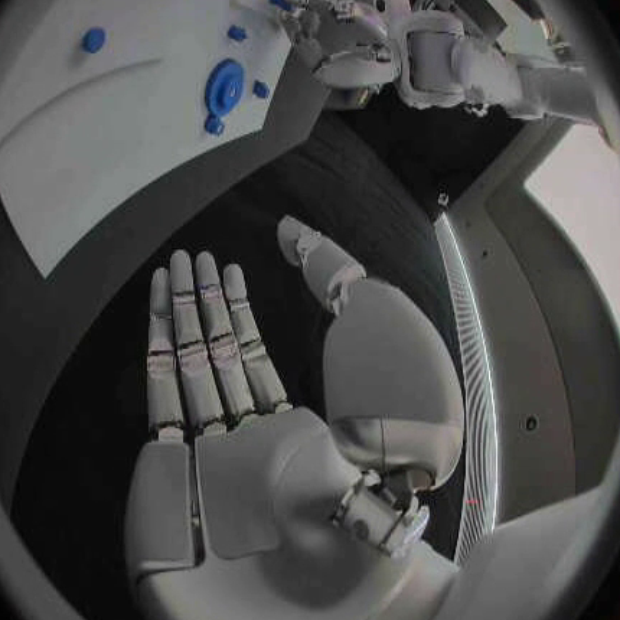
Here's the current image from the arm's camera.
Prompt: Tell me the distance from the viewpoint to the surface at (201, 162).
Options: 31.1 centimeters | 22.1 centimeters
Response: 22.1 centimeters

Prompt: Ranking the surface at (440, 159) and the surface at (439, 209) by distance from the camera, which comes out farther?
Options: the surface at (440, 159) | the surface at (439, 209)
Response: the surface at (439, 209)

Prompt: Quick one: depth of the surface at (195, 107)?
Options: 14.3 centimeters | 24.4 centimeters
Response: 14.3 centimeters

Prompt: What is the distance between the camera and the surface at (231, 88)?
Options: 32.1 centimeters | 15.0 centimeters
Response: 15.0 centimeters

